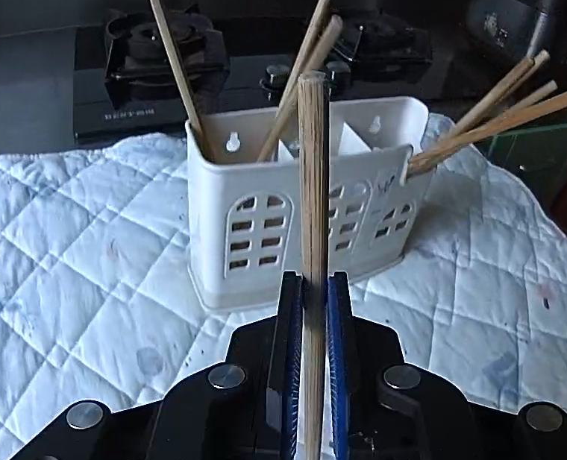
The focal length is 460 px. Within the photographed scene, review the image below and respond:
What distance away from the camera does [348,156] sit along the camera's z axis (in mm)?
289

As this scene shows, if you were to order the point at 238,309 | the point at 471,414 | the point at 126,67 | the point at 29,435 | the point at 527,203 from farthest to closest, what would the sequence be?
1. the point at 126,67
2. the point at 527,203
3. the point at 238,309
4. the point at 29,435
5. the point at 471,414

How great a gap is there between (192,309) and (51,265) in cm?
13.4

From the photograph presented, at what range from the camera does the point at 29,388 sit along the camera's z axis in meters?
0.283

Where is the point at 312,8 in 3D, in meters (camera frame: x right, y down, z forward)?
(0.066, -0.527, 1.009)

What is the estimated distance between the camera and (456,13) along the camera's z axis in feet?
3.824

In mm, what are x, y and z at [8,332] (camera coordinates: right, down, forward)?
(-216, 87, 311)

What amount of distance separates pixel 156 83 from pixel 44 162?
0.879 ft

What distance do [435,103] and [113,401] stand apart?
68.2cm

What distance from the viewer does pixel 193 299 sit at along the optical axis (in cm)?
36.7

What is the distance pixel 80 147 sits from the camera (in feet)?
1.747

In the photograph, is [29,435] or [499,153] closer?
[29,435]

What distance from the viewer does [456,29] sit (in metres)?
1.117

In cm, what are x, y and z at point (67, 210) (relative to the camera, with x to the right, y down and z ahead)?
(-21.1, -1.4, 41.6)

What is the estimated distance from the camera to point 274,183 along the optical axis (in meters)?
0.284

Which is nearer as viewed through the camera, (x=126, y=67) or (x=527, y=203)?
(x=527, y=203)

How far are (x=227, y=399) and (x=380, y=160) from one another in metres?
0.256

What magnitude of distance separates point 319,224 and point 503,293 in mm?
353

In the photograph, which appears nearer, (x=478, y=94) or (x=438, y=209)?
(x=438, y=209)

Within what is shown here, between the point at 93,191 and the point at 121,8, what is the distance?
600 millimetres

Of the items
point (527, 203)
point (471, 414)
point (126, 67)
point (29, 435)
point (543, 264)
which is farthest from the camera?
point (126, 67)

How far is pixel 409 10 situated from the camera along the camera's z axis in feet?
3.649

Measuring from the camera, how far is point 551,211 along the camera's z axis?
1.129m
